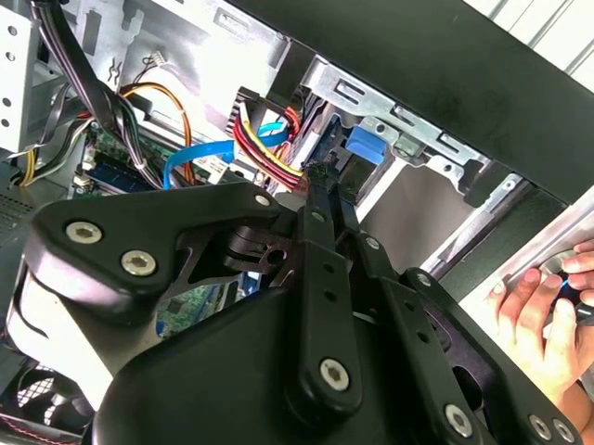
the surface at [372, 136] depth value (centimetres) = 16
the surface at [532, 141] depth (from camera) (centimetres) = 14
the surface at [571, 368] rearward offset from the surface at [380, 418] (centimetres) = 29
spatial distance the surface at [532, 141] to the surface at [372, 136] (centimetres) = 6
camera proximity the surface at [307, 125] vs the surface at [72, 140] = surface at [307, 125]
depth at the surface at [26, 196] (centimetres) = 33
